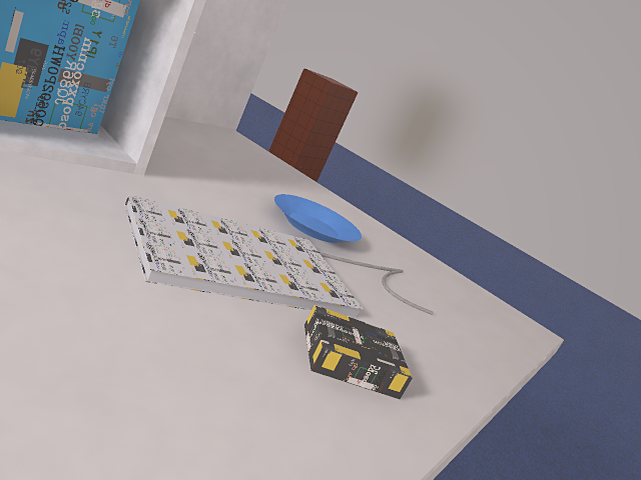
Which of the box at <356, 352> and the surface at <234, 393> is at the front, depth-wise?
The surface at <234, 393>
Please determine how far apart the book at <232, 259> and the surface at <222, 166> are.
About 39.7cm
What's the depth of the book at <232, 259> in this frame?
About 62.4cm
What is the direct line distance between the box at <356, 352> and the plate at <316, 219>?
About 42.7cm
